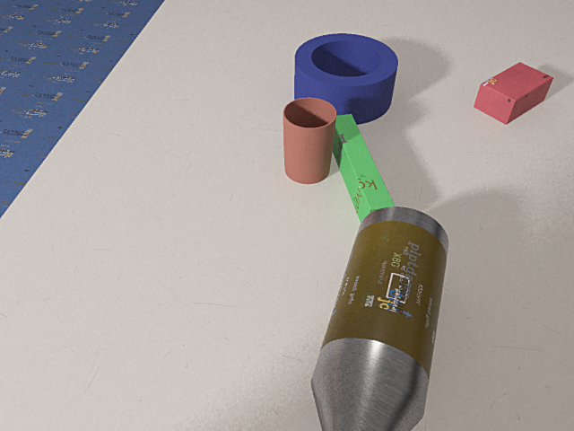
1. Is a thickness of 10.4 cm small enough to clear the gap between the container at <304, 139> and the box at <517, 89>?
yes
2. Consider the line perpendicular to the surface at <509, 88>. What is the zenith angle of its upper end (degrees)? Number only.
0
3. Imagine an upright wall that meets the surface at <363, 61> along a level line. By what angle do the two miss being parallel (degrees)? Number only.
0
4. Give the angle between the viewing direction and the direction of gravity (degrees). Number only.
44
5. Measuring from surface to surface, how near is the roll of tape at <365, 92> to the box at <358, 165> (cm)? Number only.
2.6
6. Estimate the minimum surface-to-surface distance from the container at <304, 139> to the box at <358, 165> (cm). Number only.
0.7
